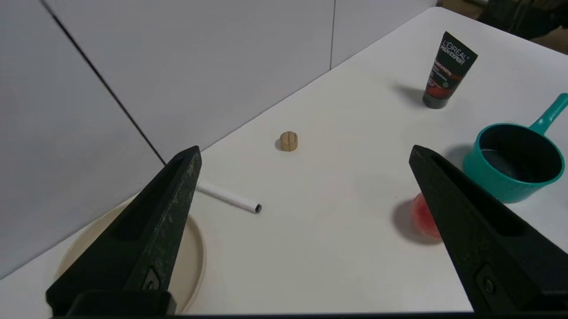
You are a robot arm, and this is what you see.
How far back from the lens is the spot at pixel x=520, y=293? -> 6.6 centimeters.
Next: depth of the spot at pixel x=365, y=192 minus depth of the spot at pixel x=72, y=158. -> 7.7 centimeters.
Judging by depth only, is the spot at pixel x=185, y=192 nearer to the viewer than the spot at pixel x=294, y=182? Return a boolean. -> True
What is the distance between the camera and the spot at pixel x=361, y=209? -> 45.2 centimeters.
The spot at pixel x=207, y=190 is how far from the camera? -> 47.8 centimeters.
